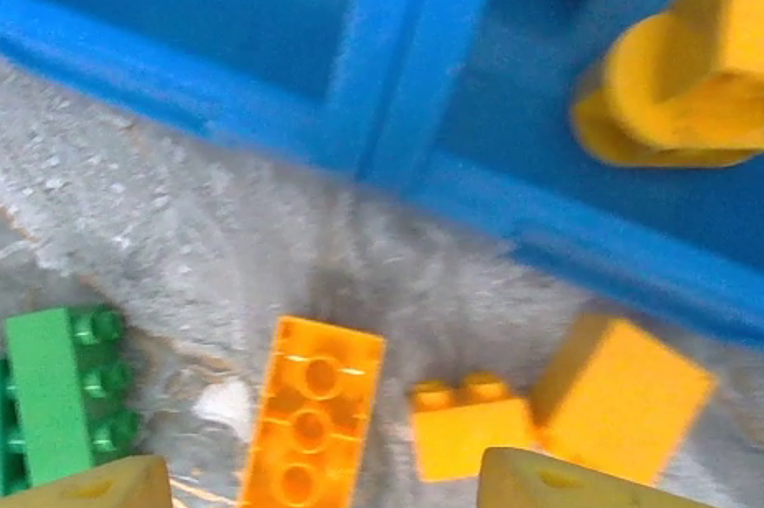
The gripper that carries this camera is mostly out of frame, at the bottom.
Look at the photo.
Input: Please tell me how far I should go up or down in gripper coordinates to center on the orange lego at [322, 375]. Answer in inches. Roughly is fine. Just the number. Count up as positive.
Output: -2
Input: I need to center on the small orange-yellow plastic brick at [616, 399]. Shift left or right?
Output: right
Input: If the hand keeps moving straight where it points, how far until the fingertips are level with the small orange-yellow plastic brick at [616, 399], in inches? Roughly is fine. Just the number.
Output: 3
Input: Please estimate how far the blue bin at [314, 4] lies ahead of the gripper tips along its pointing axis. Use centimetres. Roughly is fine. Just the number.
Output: 16
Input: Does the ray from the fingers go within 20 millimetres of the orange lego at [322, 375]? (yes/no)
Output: no
